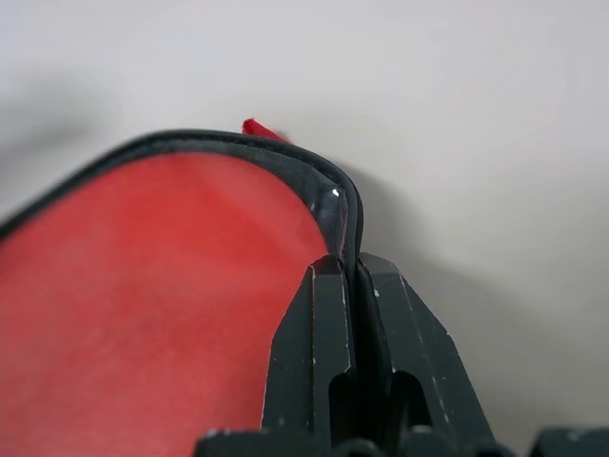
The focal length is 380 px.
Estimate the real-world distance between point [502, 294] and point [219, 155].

Around 11.1 cm

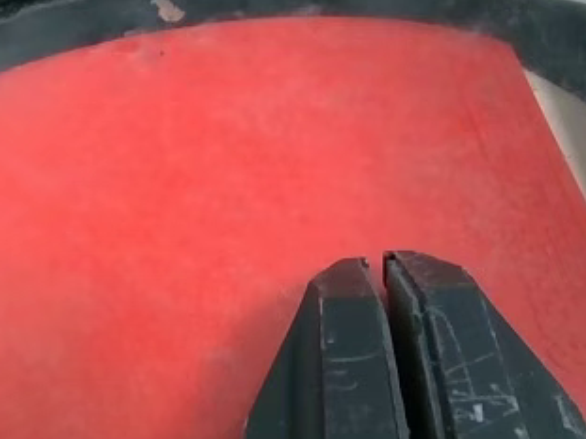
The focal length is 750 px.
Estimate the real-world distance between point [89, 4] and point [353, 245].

Around 7.8 cm

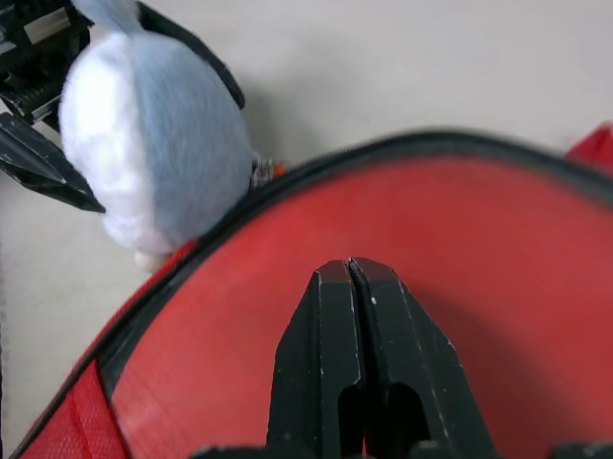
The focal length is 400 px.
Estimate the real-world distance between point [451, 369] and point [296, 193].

Around 9.2 cm

